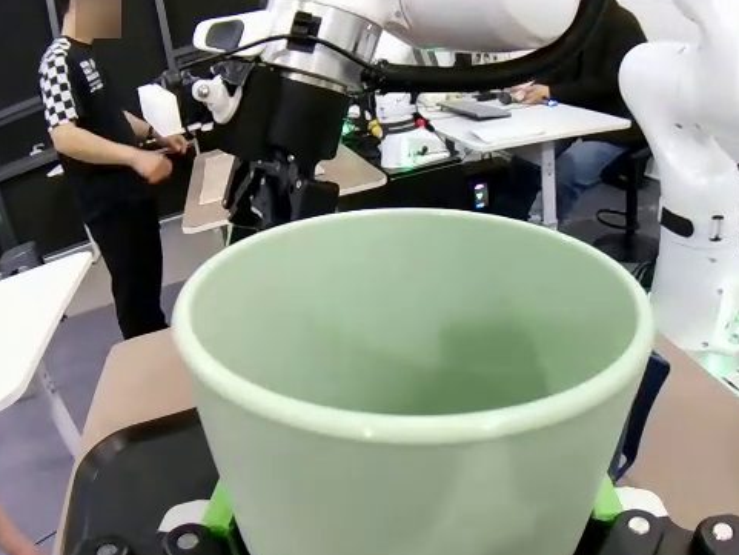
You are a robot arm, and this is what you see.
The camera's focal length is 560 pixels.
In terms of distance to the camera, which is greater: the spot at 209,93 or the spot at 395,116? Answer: spot at 395,116
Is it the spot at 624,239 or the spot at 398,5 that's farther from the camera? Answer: spot at 624,239
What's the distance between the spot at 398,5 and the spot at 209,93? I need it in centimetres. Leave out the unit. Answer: 14.5
